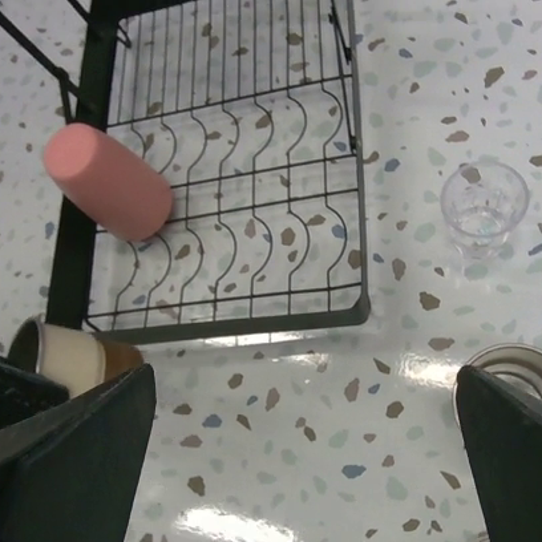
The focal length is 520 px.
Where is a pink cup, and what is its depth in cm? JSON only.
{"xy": [100, 174], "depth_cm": 43.1}
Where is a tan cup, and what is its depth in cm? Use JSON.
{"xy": [64, 355], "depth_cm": 33.2}
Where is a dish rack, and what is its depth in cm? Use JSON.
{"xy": [229, 88], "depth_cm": 57.1}
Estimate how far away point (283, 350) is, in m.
0.475
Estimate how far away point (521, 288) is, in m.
0.435
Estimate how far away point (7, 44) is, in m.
0.688
